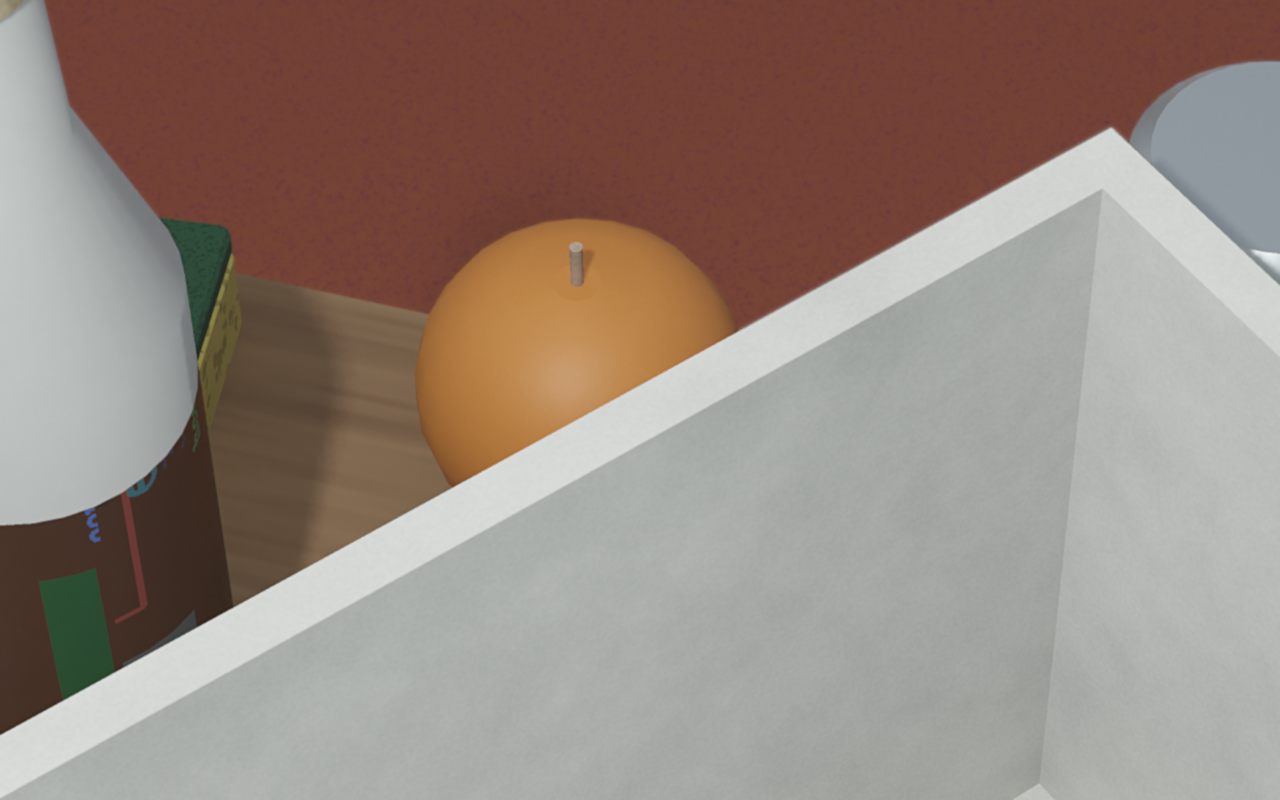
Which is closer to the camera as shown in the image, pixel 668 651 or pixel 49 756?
pixel 49 756

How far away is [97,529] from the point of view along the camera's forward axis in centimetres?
70.6

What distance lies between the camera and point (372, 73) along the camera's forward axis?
6.303 feet

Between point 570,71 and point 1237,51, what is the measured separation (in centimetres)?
30.4

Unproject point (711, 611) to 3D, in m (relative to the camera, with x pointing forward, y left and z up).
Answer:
(0.683, -0.012, -0.034)

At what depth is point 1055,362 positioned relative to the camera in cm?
69.7

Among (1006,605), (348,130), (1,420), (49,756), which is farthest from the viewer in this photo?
(348,130)

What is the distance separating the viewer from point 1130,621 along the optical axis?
734 mm

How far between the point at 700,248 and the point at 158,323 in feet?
3.826

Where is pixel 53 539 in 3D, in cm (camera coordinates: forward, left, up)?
(70.4, 9.8, -2.3)

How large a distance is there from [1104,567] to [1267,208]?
0.069 metres

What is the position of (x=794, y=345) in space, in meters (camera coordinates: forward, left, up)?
(0.650, -0.024, 0.008)

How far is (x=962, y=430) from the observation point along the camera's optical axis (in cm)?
69.4

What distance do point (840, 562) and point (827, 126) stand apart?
120.9 cm

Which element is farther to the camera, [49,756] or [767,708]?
[767,708]

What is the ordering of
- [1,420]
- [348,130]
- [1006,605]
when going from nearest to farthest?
[1,420], [1006,605], [348,130]

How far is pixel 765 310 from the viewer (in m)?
1.828

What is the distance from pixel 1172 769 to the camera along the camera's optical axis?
747 mm

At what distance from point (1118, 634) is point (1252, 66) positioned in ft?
0.335

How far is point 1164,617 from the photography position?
72.2cm

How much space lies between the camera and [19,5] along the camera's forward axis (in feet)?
2.090

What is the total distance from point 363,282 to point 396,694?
120.5 centimetres
